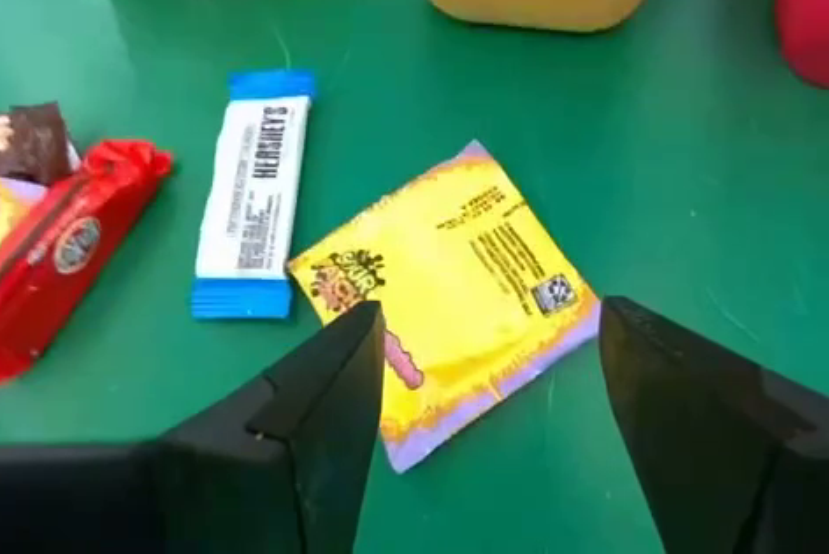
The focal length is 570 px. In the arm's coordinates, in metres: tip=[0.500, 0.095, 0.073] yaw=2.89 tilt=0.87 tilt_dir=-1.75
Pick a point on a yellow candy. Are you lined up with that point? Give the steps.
Yellow candy: pixel (445, 301)
Going straight down, the gripper lands at: (491, 404)
Offset right in the image ≈ -0.013 m
Offset up in the image ≈ 0.030 m
Image right, in the arm's axes = (cos(yaw), sin(yaw)) = (cos(2.89), sin(2.89)) = (-0.969, 0.249)
Image up, in the arm's axes = (-sin(yaw), cos(yaw)) = (-0.249, -0.969)
Move = offset right × image right + offset up × image up = -0.013 × (-0.969, 0.249) + 0.030 × (-0.249, -0.969) = (0.005, -0.032) m
Target = tip + move = (0.500, 0.095) + (0.005, -0.032) = (0.505, 0.063) m
Length of the move = √(0.005² + (-0.032)²) = 0.032 m
Lined up (within 0.02 m)? 0.032 ≥ 0.02, so no
